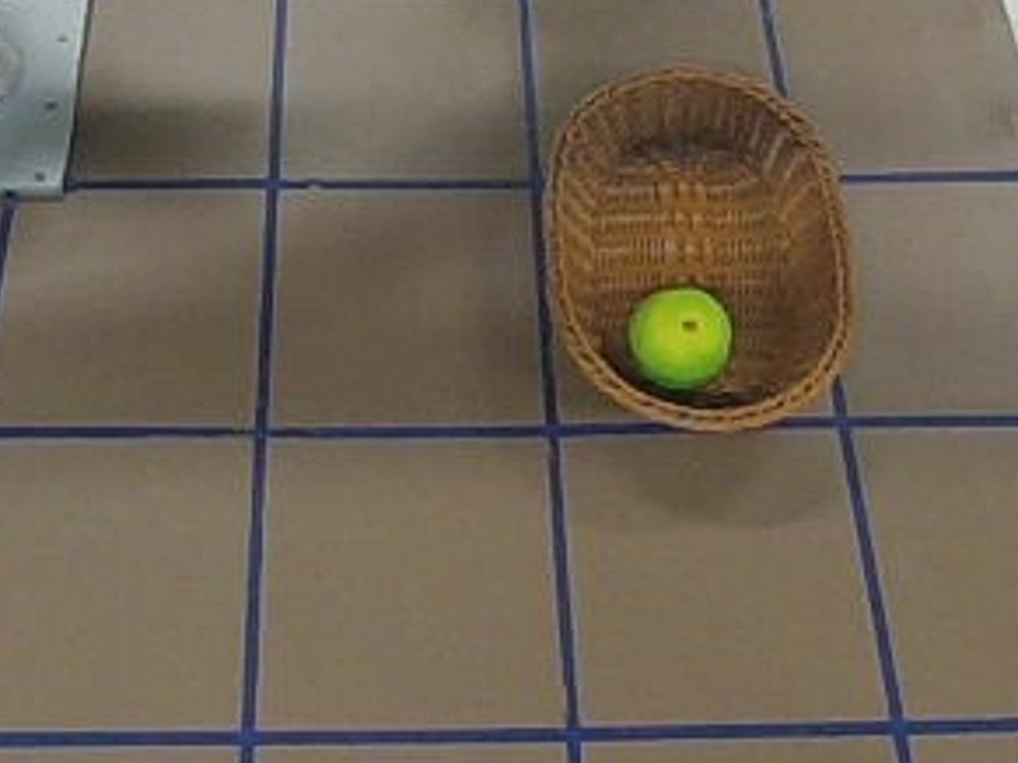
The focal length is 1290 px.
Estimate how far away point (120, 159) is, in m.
1.20
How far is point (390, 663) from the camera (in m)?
0.97
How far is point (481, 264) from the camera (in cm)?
114.1
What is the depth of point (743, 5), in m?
1.28
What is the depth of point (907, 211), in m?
1.16
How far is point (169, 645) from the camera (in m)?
0.98
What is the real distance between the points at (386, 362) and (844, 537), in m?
0.39
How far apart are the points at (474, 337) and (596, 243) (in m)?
0.14
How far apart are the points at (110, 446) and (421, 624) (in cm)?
29.2
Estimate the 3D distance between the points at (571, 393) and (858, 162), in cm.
36.1
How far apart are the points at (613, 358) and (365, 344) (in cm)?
21.4
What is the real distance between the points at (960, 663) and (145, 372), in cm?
67.7
